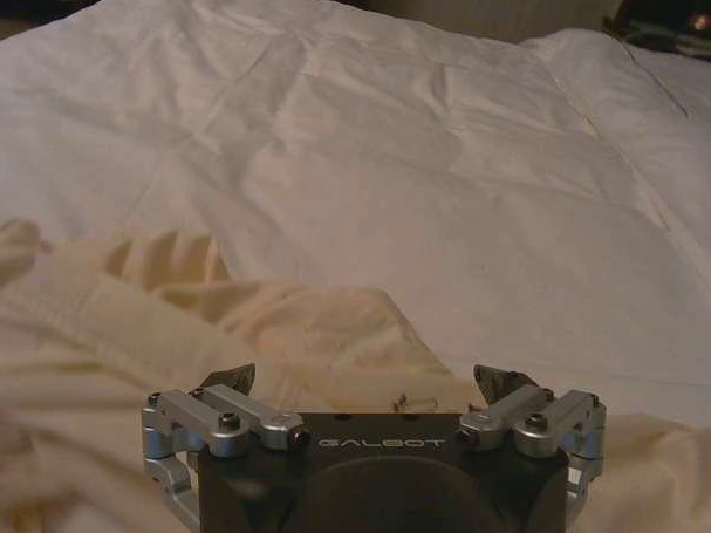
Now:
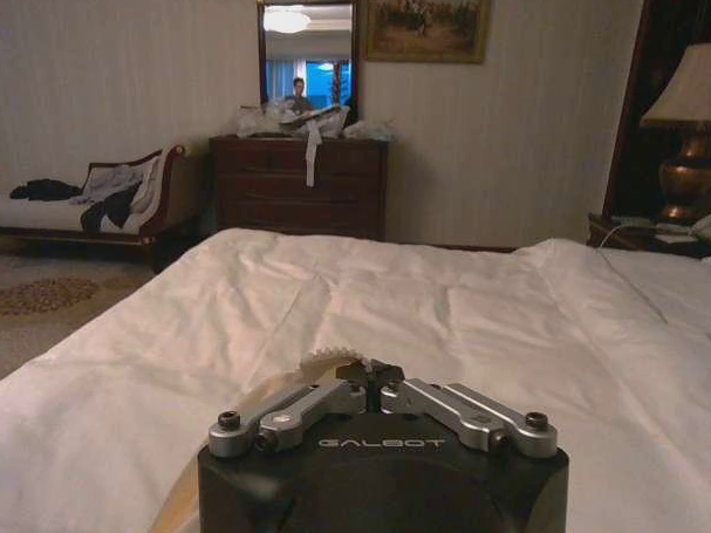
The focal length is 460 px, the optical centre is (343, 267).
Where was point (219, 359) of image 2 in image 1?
[164, 103]
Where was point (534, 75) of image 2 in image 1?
out of view
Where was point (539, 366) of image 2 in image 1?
[548, 150]
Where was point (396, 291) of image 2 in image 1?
[385, 60]
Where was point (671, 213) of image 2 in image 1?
[697, 23]
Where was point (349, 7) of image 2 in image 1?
out of view
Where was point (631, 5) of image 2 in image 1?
out of view
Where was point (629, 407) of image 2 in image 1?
[643, 198]
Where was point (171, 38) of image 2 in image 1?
out of view
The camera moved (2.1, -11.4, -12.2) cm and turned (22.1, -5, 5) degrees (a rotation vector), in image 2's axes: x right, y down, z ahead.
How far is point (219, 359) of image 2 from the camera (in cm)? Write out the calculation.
Same point in image 1: (164, 103)
Lens distortion: small
Without the rotation = (164, 103) rotated by (-22.1, 5, -5) degrees = (212, 302)
Disparity in y = 302 - 359 = -57 px
Pixels from centre = 302 - 267 = 35 px
Depth = (focal length · move down - pixels from centre · move ahead) / disparity = (460 · (-11.4) - 35 · (-12.2)) / (-57) = (-5244 - (-427)) / (-57) = -4817 / (-57) = 84.5 cm
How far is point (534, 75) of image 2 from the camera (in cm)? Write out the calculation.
Same point in image 1: out of view, so can't triangulate
Depth by eye ≈ 315.0 cm
